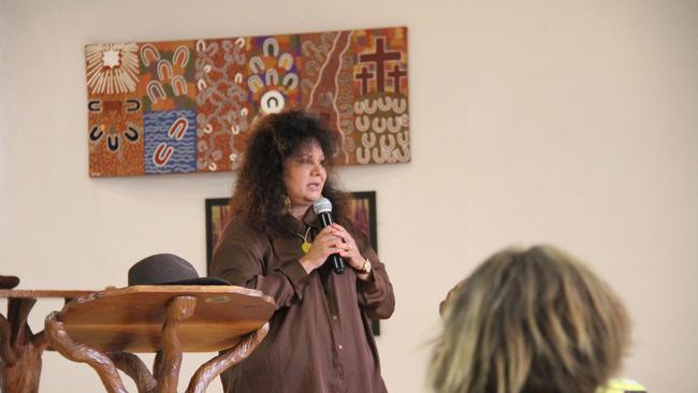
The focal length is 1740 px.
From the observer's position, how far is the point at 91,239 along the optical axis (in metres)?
8.71

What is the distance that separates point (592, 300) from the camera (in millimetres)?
1822

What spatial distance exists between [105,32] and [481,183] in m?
2.08

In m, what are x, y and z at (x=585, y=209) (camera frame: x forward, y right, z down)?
(8.11, 1.10, 0.06)

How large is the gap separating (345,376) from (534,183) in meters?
3.28

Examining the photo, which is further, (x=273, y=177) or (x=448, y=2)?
(x=448, y=2)

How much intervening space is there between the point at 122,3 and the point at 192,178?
3.21ft

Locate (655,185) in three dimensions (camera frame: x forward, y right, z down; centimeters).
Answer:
(804, 141, -5)

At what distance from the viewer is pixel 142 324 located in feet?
14.4

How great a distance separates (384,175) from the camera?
8317 mm

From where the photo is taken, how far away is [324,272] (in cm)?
523

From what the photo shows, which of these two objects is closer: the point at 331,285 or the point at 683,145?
the point at 331,285

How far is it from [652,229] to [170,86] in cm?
245

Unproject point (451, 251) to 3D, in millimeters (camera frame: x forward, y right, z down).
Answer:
(8243, 485, 262)

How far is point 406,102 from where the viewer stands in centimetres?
826

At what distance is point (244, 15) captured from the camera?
863 cm

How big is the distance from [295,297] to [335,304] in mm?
147

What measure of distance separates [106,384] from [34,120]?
182 inches

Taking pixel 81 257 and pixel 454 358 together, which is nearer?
pixel 454 358

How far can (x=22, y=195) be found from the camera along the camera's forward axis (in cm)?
881

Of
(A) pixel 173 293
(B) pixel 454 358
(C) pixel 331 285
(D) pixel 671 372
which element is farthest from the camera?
(D) pixel 671 372

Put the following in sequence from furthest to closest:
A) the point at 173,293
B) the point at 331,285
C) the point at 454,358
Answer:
the point at 331,285 > the point at 173,293 > the point at 454,358

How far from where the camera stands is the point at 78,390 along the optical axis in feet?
28.5
